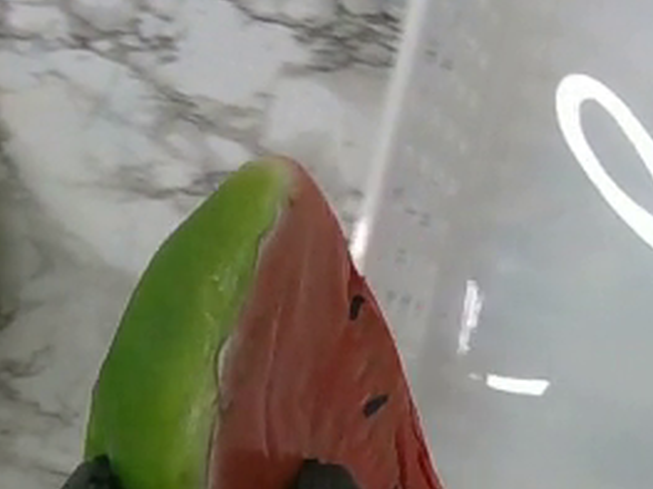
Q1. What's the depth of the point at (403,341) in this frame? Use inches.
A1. 13.0 inches

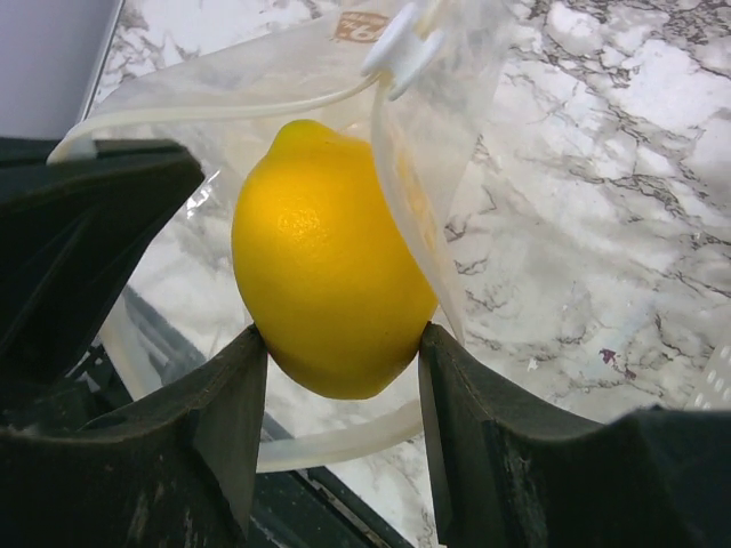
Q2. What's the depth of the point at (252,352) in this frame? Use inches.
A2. 4.8 inches

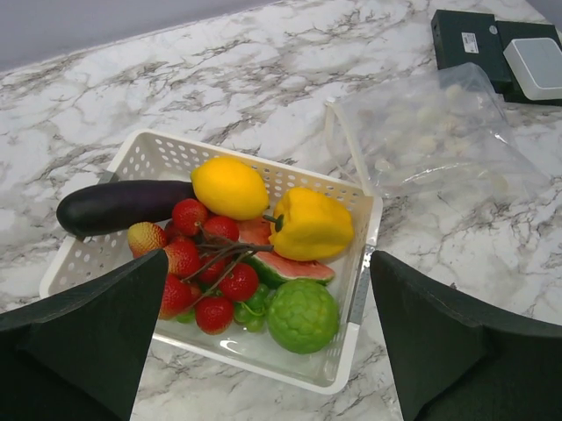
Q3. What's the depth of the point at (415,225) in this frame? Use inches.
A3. 17.6 inches

